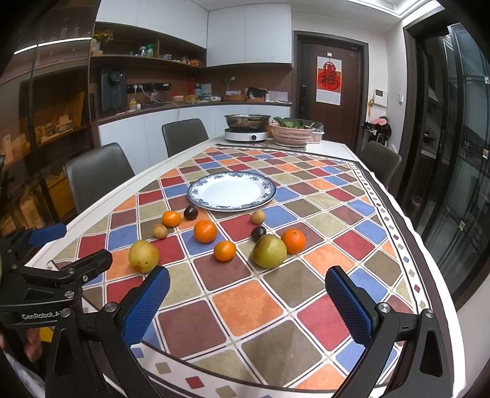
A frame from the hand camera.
How broad is the big orange at x=205, y=230?
Answer: About 3.9 centimetres across.
If I'm looking through this camera, how far away is the big orange at x=205, y=230?
Answer: About 29.6 centimetres.
